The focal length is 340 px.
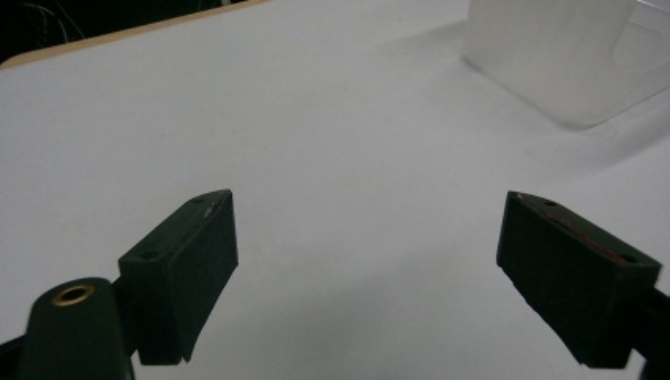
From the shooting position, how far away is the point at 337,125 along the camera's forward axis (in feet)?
0.839

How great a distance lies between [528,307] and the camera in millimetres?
165

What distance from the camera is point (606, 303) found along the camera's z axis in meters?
0.066

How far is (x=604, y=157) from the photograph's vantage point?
0.225 metres

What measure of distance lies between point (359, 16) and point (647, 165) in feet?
0.932

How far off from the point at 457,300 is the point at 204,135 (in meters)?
0.203

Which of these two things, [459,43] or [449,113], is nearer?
[449,113]

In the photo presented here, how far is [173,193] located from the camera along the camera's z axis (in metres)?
0.220

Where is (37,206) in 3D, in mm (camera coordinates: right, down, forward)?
(-192, 10, 219)

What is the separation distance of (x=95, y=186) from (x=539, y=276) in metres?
0.256

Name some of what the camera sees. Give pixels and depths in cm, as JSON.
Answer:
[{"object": "tray", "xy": [569, 56], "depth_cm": 21.5}]

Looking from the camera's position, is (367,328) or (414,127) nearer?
(367,328)

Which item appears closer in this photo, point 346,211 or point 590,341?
point 590,341

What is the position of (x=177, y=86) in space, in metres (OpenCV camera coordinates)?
(-0.137, -0.090, 0.297)

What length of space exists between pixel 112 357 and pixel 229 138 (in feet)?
0.716

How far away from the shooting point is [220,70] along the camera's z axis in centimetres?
31.0

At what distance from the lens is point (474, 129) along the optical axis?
24.8cm

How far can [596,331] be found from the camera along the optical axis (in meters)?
0.068
